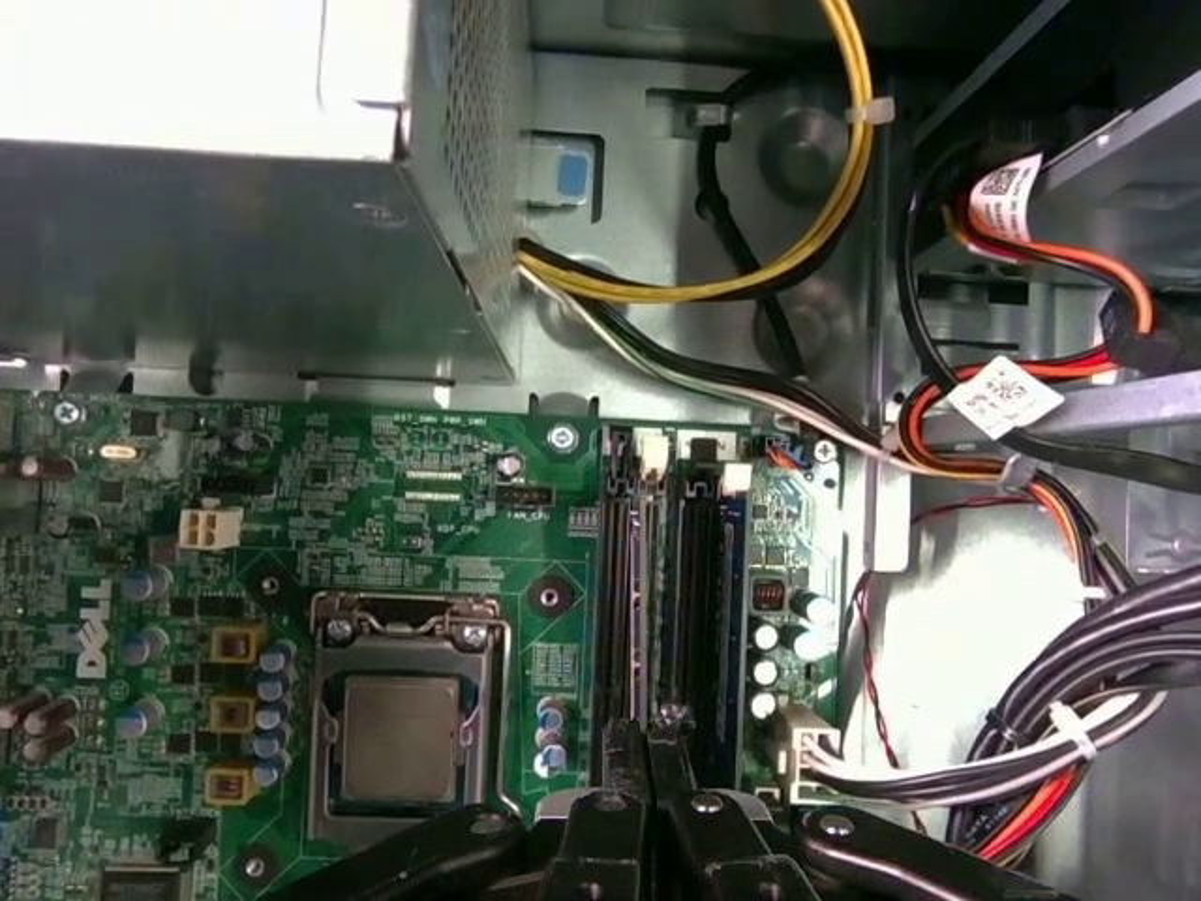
[request] To shove the processor socket toward the middle of the image, which side of it do you press on, right or left?
[reply] Left
[request] Which side of the motherboard seen at column 340, row 509 would you tap to send it away from the middle of the picture, right or left?
[reply] Right
[request] For a person standing where the camera is and facing the same way, which hand, left or right, is nearer to the processor socket?
[reply] Left
